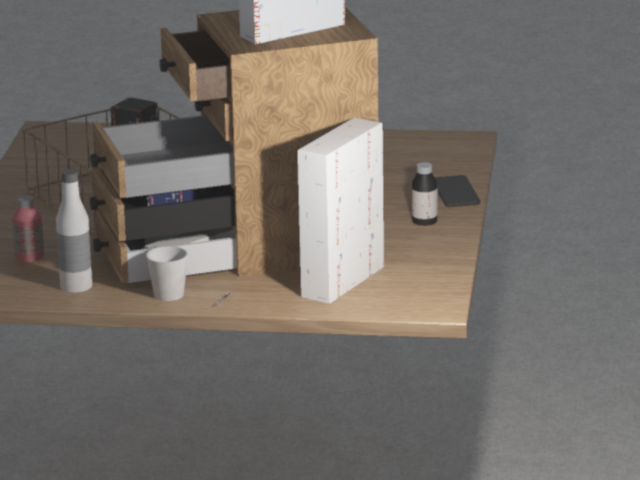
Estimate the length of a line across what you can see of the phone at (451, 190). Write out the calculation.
Real size ≈ 7.2 cm
Edge pixels: (438, 192), (473, 189)
Apparent size = sqrt((473 - 438)^2 + (192 - 189)^2) = 35 px
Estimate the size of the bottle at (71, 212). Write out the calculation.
Real size ≈ 23.6 cm
Edge pixels: (69, 169), (76, 291)
Apparent size = sqrt((76 - 69)^2 + (291 - 169)^2) = 122 px
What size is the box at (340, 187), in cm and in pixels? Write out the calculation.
Real size ≈ 31.4 cm
Edge pixels: (340, 126), (341, 295)
Apparent size = sqrt((341 - 340)^2 + (295 - 126)^2) = 169 px
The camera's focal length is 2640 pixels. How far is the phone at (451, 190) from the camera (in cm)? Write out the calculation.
Distance = focal length * real size / apparent size = 2640 * 7.2 / 35 = 543.1 cm
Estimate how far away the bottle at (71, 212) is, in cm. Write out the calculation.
Distance = focal length * real size / apparent size = 2640 * 23.6 / 122 = 510.7 cm
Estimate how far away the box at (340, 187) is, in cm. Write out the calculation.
Distance = focal length * real size / apparent size = 2640 * 31.4 / 169 = 490.5 cm
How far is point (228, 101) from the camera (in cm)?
490.1
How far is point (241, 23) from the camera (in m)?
4.921
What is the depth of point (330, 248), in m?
4.848
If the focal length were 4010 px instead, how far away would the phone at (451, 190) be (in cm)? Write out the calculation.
Distance = focal length * real size / apparent size = 4010 * 7.2 / 35 = 824.9 cm
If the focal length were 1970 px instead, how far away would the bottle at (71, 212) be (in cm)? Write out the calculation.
Distance = focal length * real size / apparent size = 1970 * 23.6 / 122 = 381.1 cm
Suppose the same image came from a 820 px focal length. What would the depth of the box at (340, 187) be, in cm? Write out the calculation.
Distance = focal length * real size / apparent size = 820 * 31.4 / 169 = 152.4 cm
